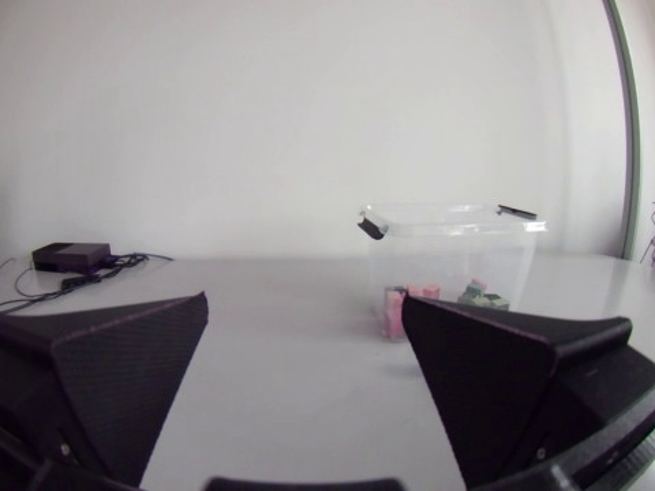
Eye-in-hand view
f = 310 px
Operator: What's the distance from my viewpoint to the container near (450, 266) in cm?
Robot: approximately 39.5 cm
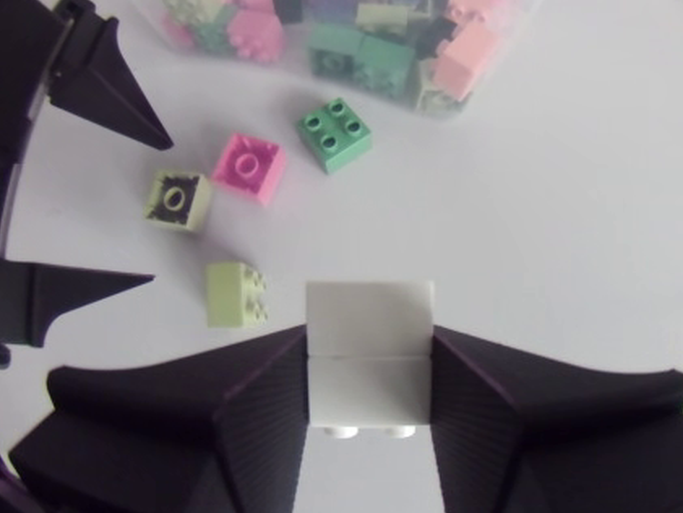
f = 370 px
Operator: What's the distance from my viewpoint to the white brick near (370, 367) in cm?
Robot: approximately 8.6 cm
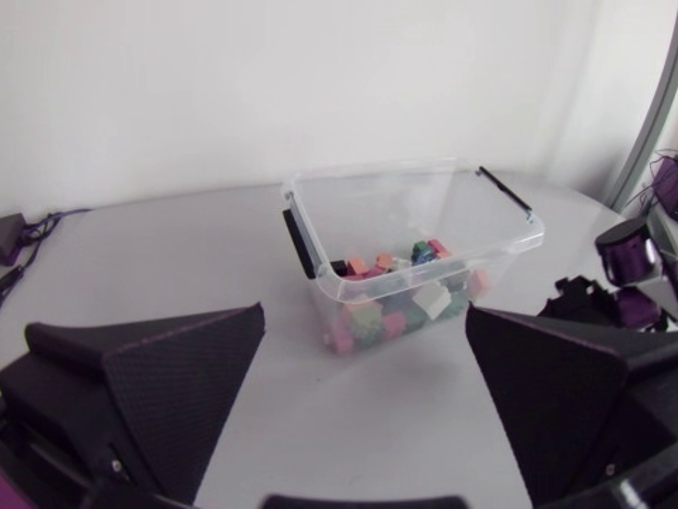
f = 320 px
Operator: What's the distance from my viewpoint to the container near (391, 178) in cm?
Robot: approximately 41.0 cm
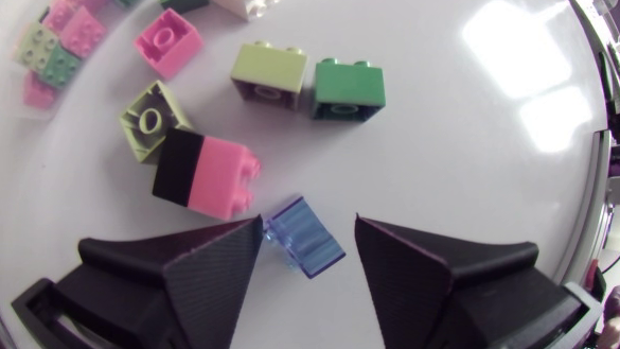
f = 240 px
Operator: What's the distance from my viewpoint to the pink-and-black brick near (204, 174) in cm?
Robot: approximately 9.2 cm
